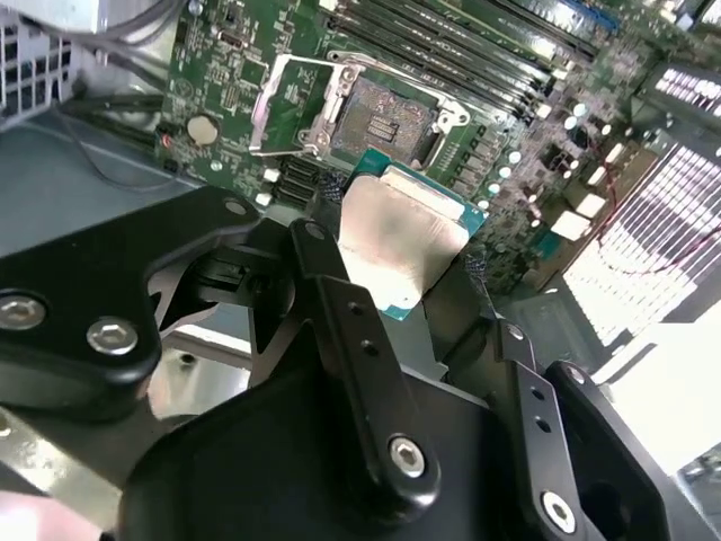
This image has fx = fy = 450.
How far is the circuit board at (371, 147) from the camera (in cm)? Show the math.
True size ≈ 31.8 cm
Endpoints: (157, 147), (612, 147)
Size in the image = 612 - 157 = 455 px
Distance from the camera = focal length * true size / size in the image = 450 * 31.8 / 455 = 31.5 cm
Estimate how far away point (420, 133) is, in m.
0.306
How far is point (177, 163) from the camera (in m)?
0.320
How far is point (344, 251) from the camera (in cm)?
14.9
